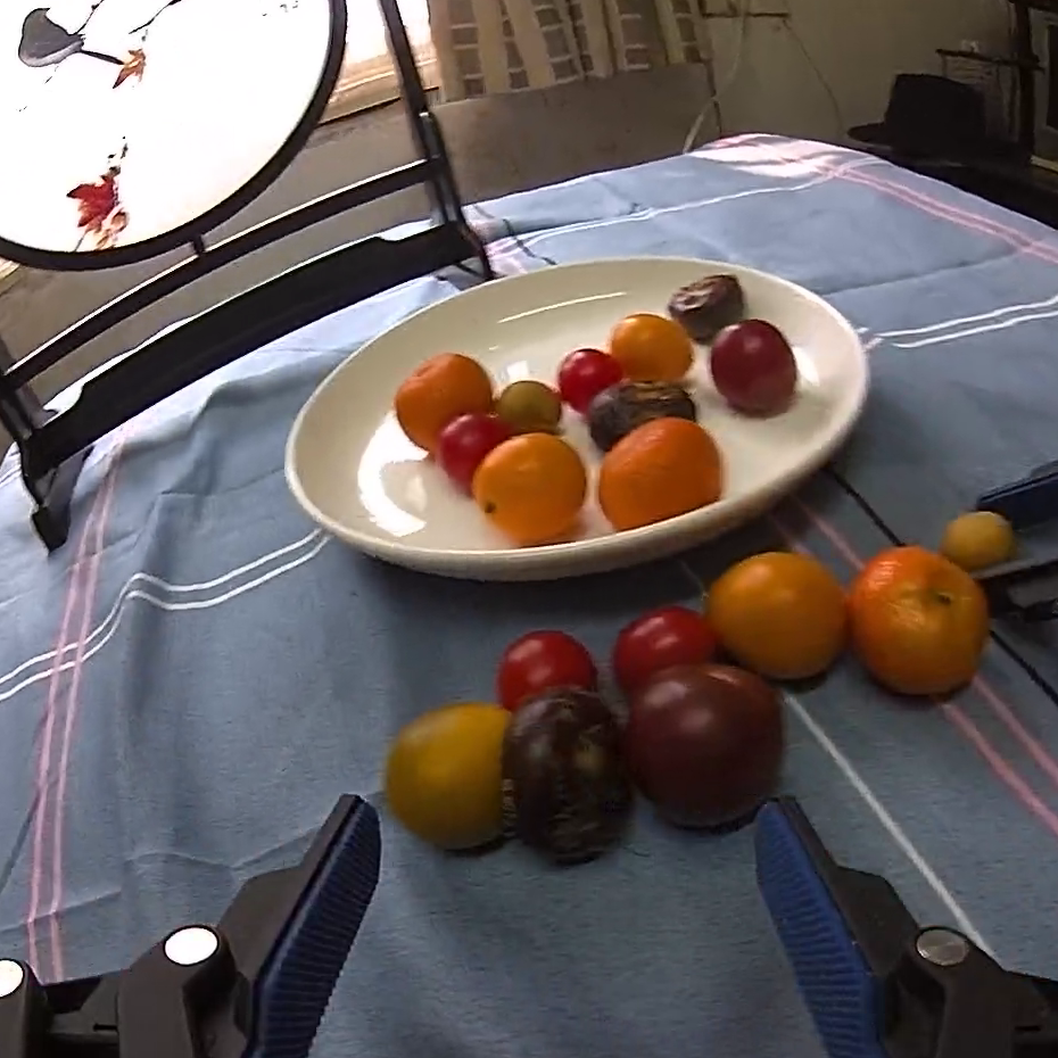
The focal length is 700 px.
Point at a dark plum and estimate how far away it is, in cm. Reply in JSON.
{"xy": [704, 742], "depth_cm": 15.7}
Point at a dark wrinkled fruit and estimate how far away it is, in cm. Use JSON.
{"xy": [571, 759], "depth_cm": 16.0}
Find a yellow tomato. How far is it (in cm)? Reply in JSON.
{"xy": [448, 774], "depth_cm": 16.6}
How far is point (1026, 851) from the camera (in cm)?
14.7
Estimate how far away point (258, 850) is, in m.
0.192
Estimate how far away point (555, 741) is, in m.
0.161
